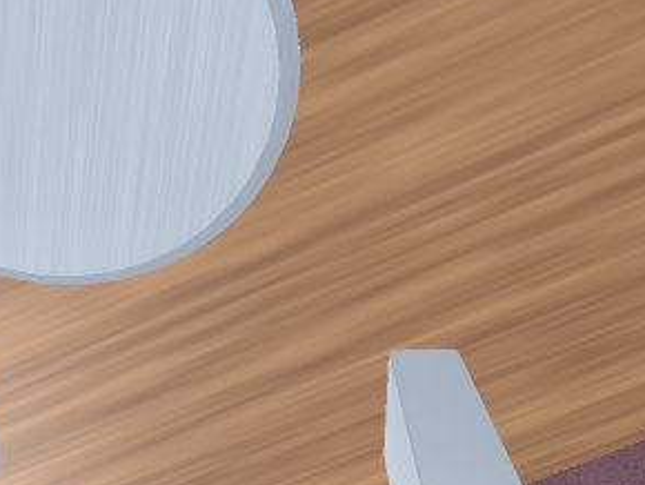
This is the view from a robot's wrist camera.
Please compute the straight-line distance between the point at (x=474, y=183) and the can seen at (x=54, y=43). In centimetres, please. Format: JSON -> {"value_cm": 10.0}
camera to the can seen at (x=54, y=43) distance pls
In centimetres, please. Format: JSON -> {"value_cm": 15.7}
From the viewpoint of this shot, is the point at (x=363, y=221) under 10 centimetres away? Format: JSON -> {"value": false}
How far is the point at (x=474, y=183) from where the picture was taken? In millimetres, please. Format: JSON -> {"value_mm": 215}
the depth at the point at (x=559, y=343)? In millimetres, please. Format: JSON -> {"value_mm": 236}
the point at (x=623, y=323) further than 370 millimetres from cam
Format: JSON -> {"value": false}
